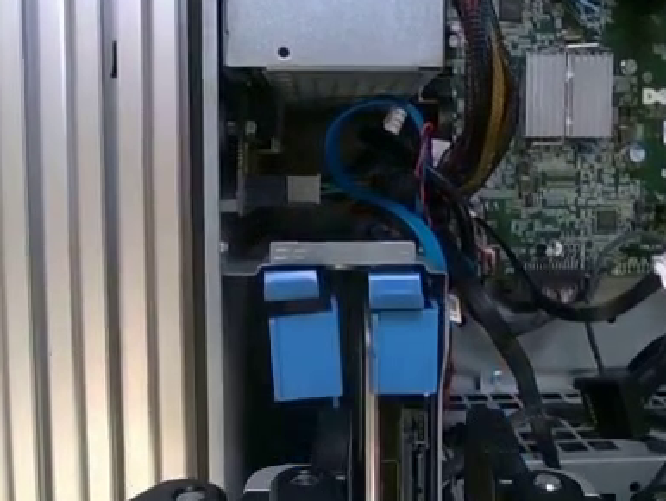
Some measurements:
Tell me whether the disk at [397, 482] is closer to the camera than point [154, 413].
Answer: Yes.
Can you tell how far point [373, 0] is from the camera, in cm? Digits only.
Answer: 19.0
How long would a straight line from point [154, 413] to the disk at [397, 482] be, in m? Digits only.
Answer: 0.197
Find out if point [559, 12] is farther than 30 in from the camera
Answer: No.
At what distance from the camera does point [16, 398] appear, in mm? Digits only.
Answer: 373
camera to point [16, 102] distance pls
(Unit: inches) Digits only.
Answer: 14.0
